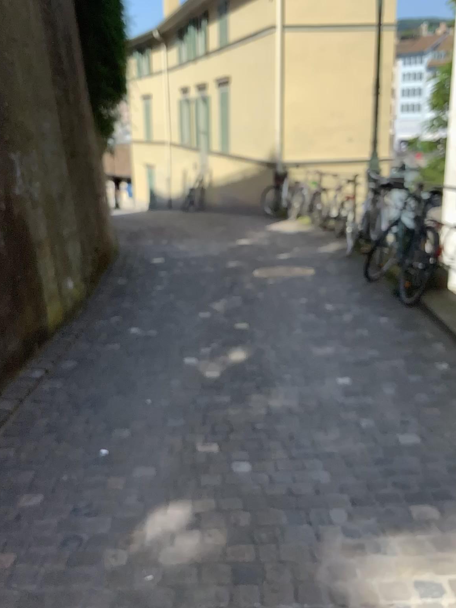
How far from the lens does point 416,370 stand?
3871 mm

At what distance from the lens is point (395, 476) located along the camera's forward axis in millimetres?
2669

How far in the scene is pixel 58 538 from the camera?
236 cm

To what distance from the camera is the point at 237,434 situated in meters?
3.13

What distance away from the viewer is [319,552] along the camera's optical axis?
221cm

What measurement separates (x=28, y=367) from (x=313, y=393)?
1887mm

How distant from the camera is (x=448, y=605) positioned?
1.94m

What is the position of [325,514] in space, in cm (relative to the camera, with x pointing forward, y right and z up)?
(243, 36, -78)

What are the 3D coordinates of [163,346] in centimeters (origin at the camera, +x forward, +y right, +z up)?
(462, -47, -31)

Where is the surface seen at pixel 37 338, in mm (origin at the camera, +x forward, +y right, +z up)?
(4575, -1380, -246)

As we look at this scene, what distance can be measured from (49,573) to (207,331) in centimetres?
290

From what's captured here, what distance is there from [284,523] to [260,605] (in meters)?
0.44

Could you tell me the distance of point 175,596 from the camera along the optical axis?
202 cm

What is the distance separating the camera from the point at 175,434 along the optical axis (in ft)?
10.4

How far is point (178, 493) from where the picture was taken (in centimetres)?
262
